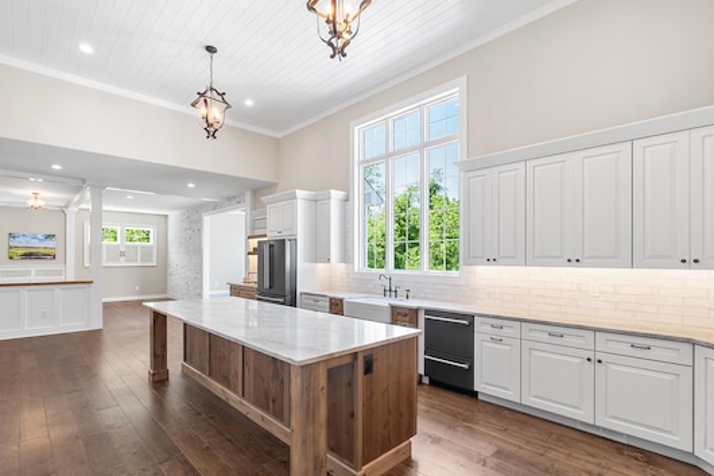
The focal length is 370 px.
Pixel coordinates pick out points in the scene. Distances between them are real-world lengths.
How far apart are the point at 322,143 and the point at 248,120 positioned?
4.49ft

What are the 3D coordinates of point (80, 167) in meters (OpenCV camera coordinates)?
(-4.22, -1.06, 5.63)

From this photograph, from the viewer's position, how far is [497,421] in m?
2.97

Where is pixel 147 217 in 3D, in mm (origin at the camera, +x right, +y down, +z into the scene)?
(-6705, -624, 11751)

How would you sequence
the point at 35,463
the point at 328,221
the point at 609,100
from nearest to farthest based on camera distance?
the point at 35,463 < the point at 609,100 < the point at 328,221

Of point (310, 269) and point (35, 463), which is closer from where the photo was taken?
point (35, 463)

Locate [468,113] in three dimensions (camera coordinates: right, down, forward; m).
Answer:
(1.22, -1.35, 4.15)

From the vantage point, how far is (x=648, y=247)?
269 centimetres

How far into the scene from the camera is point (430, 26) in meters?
3.85

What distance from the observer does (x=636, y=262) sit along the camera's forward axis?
2.74 metres

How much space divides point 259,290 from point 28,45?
4.02 metres

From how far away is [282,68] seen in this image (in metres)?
4.61

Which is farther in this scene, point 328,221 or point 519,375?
point 328,221

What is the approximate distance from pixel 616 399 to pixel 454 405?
4.06 feet

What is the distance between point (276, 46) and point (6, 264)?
33.6 feet

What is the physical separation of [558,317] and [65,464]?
12.3 ft

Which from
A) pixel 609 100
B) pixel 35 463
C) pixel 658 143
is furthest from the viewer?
pixel 609 100

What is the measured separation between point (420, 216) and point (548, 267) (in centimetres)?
168

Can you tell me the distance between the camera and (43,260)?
9.91 m

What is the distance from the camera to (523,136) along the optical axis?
369cm

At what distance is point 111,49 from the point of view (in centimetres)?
411

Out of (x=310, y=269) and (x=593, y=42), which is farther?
(x=310, y=269)

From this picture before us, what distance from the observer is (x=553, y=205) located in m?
3.18
